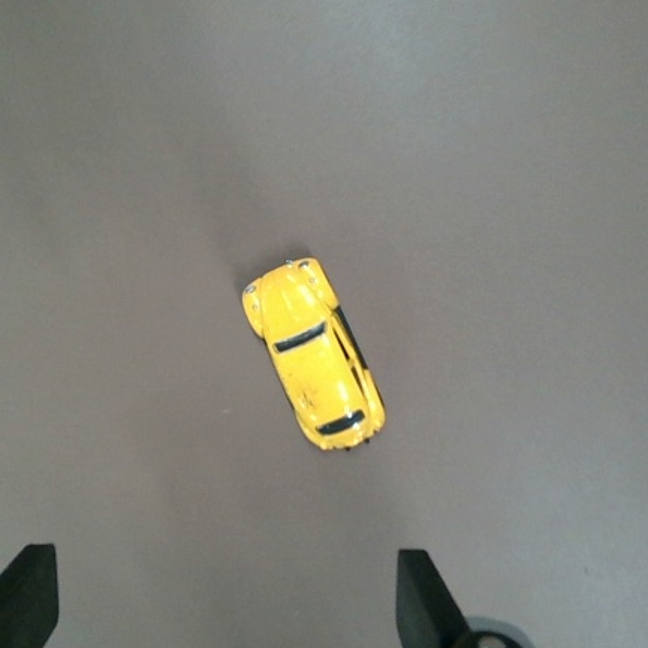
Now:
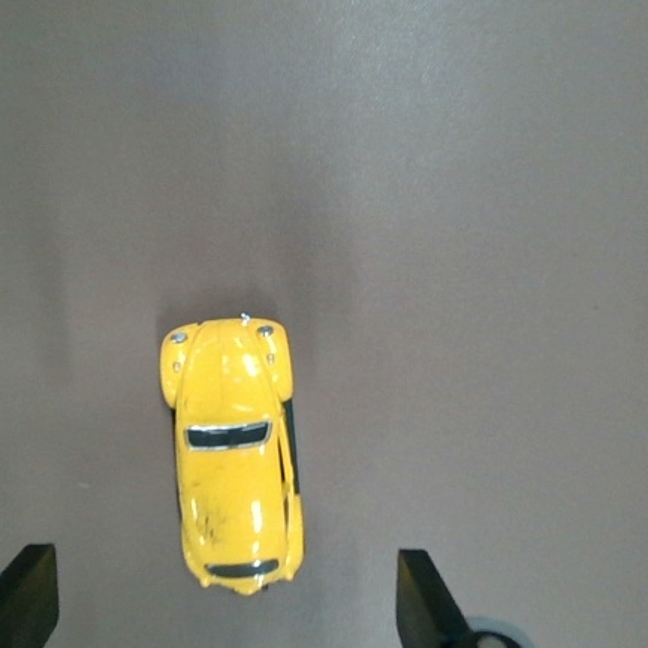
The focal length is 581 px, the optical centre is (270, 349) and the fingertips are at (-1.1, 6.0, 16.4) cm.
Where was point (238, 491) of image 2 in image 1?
[318, 370]
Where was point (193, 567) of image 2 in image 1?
[310, 435]
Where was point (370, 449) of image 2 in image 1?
[407, 329]
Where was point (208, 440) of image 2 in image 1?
[290, 345]
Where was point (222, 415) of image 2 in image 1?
[293, 327]
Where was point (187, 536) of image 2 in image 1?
[299, 415]
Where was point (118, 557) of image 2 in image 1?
[263, 450]
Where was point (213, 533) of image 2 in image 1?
[311, 402]
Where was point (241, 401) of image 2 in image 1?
[303, 315]
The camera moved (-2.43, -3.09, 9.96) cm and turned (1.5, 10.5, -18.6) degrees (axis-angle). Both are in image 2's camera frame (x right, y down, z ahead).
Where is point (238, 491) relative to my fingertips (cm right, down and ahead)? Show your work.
Same point in image 1: (318, 370)
Lens distortion: small
With the camera's turn undone = (318, 370) rotated by (-1.5, -10.5, 18.6) degrees = (201, 382)
Parallax in y = 382 − 491 = -109 px
Pixels from centre = 382 − 349 = 33 px
Depth = (focal length × move down − pixels from centre × move ahead) ÷ parallax = (581 × (-3.09) − 33 × 9.96) ÷ (-109) = (-1795.29 − 328.68) ÷ (-109) = -2123.97 ÷ (-109) = 19.5 cm
Right of the camera = (x − centre x) × depth ÷ focal length = (238 − 270) × 19.5 ÷ 581 = -1.1 cm
Down from the camera = (y − centre y) × depth ÷ focal length = (491 − 349) × 19.5 ÷ 581 = 4.8 cm
Offset = (right, down, depth) − fingertips = (-1.1, 4.8, 19.5) − (-1.1, 6.0, 16.4) = (0.0, -1.2, 3.1) cm
Would closing now pinch that exact spot? no
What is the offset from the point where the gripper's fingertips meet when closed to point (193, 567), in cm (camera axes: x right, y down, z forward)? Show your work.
Same point in image 1: (310, 435)
Lens distortion: small
With the camera's turn undone = (310, 435) rotated by (-1.5, -10.5, 18.6) degrees = (172, 442)
Parallax in y = 442 − 567 = -125 px
Pixels from centre = 442 − 349 = 93 px
Depth = (focal length × move down − pixels from centre × move ahead) ÷ parallax = (581 × (-3.09) − 93 × 9.96) ÷ (-125) = (-1795.29 − 926.28) ÷ (-125) = -2721.57 ÷ (-125) = 21.8 cm
Right of the camera = (x − centre x) × depth ÷ focal length = (193 − 270) × 21.8 ÷ 581 = -2.9 cm
Down from the camera = (y − centre y) × depth ÷ focal length = (567 − 349) × 21.8 ÷ 581 = 8.2 cm
Offset = (right, down, depth) − fingertips = (-2.9, 8.2, 21.8) − (-1.1, 6.0, 16.4) = (-1.8, 2.2, 5.4) cm
Would closing now pinch that exact spot? no
